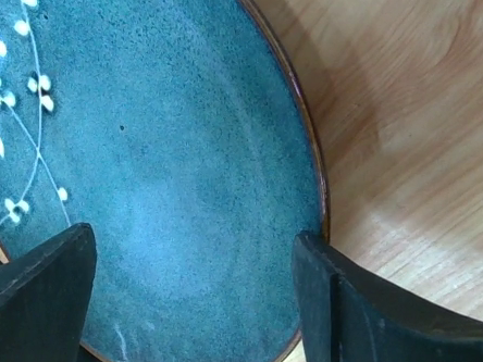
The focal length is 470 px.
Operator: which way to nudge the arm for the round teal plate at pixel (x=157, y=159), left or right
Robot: Left.
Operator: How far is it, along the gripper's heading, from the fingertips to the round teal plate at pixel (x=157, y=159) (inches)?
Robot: 2.0 inches.
